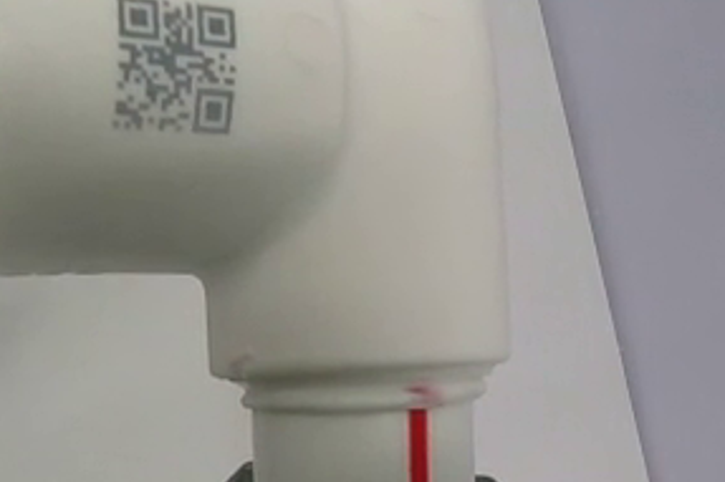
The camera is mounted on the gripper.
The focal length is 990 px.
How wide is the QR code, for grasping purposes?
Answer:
About 0.4 inches
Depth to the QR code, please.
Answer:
About 3.3 inches
